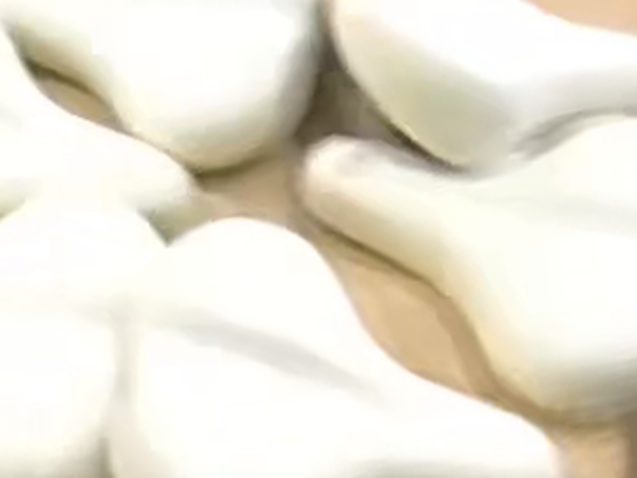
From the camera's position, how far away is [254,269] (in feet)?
2.91

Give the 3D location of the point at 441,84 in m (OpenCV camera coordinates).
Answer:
(0.078, -0.099, 0.956)

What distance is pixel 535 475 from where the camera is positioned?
2.802 feet

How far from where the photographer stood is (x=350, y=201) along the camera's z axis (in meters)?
0.95

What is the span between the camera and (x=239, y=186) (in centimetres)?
98.8

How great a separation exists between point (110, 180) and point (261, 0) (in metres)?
0.17

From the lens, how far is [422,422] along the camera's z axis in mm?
836

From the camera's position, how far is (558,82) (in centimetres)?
98.8

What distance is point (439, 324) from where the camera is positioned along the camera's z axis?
94.8 cm

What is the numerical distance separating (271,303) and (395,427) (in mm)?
104

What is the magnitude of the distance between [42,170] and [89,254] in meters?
0.07

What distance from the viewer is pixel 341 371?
84.1 centimetres

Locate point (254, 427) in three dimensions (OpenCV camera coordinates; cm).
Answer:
(-3.5, 10.1, 80.5)

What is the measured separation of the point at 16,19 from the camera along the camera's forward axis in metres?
0.99

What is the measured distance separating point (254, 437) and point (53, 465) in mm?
123

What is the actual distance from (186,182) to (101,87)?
3.84 inches

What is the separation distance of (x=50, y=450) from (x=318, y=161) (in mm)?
254

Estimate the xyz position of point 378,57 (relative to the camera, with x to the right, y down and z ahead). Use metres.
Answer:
(0.039, -0.116, 0.953)
